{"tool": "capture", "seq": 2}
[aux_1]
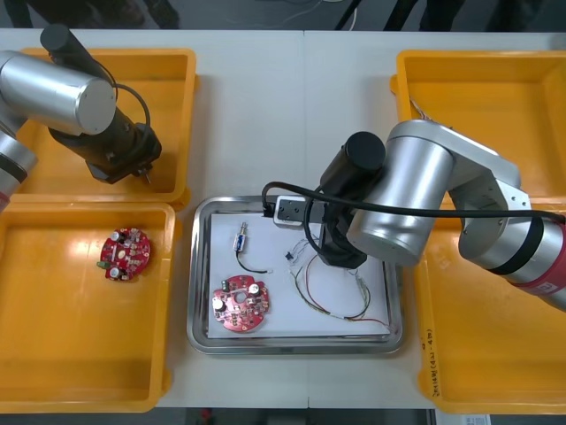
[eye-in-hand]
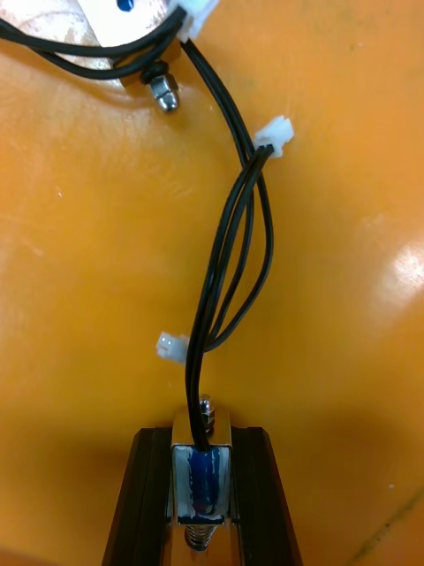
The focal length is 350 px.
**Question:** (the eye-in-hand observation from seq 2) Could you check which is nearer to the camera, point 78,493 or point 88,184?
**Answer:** Of point 78,493 and point 88,184, the one in front from the camera's view is point 88,184.

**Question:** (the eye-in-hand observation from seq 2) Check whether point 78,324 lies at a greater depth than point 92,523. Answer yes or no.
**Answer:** no

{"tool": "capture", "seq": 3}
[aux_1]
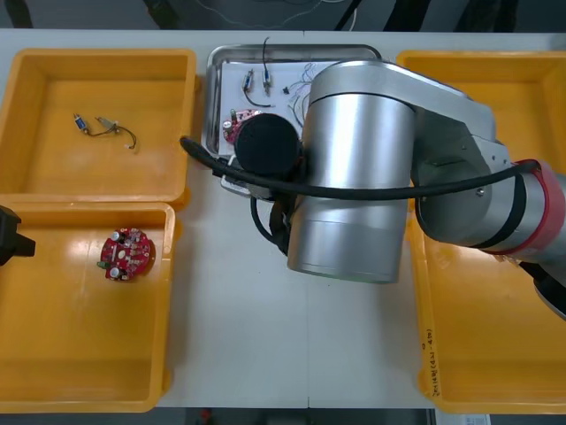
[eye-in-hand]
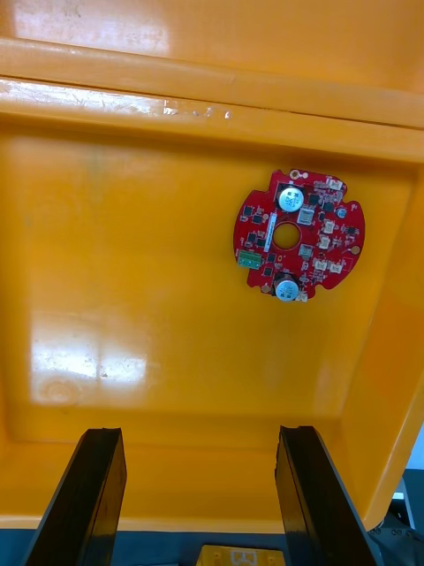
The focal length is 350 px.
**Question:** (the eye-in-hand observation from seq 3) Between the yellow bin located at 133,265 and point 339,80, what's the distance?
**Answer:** The 3D distance between the yellow bin located at 133,265 and point 339,80 comes to 0.185 m.

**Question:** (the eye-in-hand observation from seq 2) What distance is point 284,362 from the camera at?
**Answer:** The z-distance from the camera to point 284,362 is 0.098 m.

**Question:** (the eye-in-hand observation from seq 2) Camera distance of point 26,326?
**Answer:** From the lens, point 26,326 is about 0.089 m away.

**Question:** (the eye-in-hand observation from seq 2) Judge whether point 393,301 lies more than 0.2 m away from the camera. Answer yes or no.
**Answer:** no

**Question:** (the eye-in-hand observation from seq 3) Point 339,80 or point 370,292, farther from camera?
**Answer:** In terms of distance to the camera, between point 339,80 and point 370,292 the larger belongs to point 370,292.

